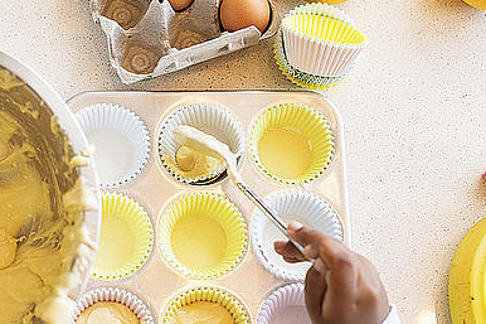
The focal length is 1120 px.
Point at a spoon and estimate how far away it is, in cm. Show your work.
Pixel: (232, 169)
Edges: (184, 125), (314, 264)
Apparent size = √((314 − 184)² + (264 − 125)²) = 190 px
True size ≈ 15.2 cm
Depth = focal length × true size / apparent size = 1120 × 15.2 / 190 = 89.6 cm
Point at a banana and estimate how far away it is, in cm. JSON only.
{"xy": [482, 293], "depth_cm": 90.9}
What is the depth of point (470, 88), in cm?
99.9
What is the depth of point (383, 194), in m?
0.962
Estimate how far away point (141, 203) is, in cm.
91.1
